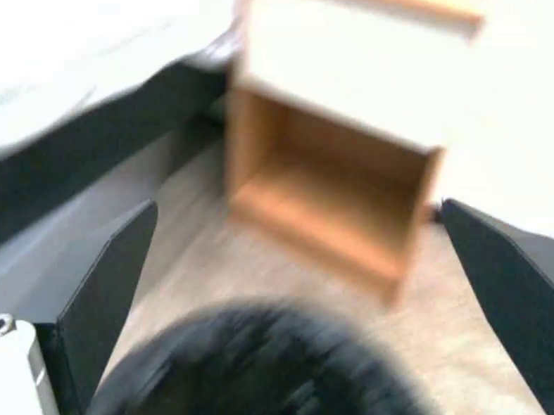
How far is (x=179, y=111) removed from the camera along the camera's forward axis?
0.657 metres

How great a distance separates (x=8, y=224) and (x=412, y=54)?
0.571 m

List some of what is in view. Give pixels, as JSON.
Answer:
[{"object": "blurred black liner", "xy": [253, 371]}]

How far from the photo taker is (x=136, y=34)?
0.416 metres

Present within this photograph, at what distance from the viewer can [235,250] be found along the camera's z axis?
0.749m

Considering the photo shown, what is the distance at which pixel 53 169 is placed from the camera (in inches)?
16.96

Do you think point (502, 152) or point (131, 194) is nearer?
point (131, 194)

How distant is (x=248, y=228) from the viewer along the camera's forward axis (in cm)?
80.1

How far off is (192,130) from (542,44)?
893mm

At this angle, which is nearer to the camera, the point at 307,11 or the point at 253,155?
the point at 307,11

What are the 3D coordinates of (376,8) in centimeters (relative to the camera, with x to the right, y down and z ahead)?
(14.8, -22.3, 51.3)

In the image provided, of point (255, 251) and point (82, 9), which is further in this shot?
point (255, 251)

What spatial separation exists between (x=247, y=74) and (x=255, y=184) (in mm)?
219

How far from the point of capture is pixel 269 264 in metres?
0.739

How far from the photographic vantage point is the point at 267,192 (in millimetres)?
798

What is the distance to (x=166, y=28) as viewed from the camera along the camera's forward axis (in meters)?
0.452

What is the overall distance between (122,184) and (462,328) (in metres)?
0.702

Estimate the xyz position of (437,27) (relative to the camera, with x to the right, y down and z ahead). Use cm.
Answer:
(22.6, -19.2, 48.9)
